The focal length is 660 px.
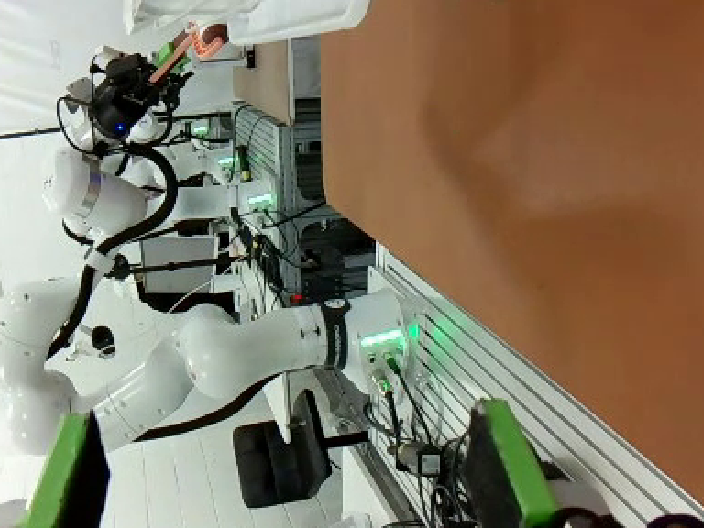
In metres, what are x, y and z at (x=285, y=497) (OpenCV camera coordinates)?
(-0.306, 1.115, 3.022)

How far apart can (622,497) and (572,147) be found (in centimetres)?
37.2

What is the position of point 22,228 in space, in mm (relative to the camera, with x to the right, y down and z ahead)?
(-1949, -213, 3607)

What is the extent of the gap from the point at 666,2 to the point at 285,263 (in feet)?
6.287

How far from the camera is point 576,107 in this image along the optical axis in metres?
0.546

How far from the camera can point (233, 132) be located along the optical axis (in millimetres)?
2848

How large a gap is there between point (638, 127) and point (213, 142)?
2.651m

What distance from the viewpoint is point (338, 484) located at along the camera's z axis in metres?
3.335

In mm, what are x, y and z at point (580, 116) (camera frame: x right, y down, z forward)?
(199, -127, 544)

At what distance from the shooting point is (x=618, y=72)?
1.600ft

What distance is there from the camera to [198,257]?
3.095 meters

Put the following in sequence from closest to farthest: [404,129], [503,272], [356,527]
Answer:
[503,272] → [404,129] → [356,527]

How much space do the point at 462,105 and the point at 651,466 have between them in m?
0.445

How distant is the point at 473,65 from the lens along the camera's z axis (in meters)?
0.711

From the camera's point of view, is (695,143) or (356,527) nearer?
(695,143)

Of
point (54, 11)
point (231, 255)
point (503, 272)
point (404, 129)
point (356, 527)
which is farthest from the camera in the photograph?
point (54, 11)

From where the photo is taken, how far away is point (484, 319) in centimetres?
74.5

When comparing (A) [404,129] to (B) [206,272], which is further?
(B) [206,272]

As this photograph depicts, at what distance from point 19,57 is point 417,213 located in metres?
3.014

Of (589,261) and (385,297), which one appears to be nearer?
(589,261)

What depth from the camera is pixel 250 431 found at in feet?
10.269

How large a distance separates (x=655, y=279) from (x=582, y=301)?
0.100 meters

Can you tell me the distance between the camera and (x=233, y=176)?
8.764ft
